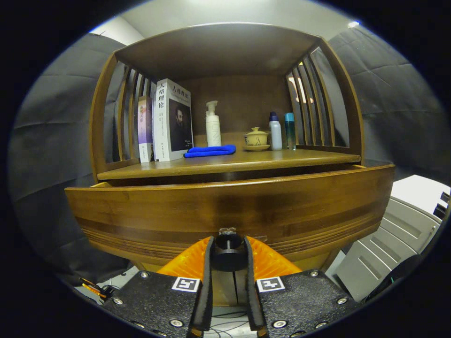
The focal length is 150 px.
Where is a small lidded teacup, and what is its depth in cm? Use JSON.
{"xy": [256, 138], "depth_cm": 42.1}
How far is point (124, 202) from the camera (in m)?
0.14
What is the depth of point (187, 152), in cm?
45.1
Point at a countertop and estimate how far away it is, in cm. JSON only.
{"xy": [224, 166], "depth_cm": 22.0}
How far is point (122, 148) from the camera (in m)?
0.31
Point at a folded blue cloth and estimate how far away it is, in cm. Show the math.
Location: (210, 151)
Edge pixels: (185, 153), (235, 149)
Size in the image = √((235 - 185)² + (153 - 149)²) = 50 px
Actual size ≈ 13.9 cm
Depth = focal length × actual size / size in the image = 150 × 13.9 / 50 = 41.7 cm
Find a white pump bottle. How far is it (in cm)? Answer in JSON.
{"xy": [213, 124], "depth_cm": 43.1}
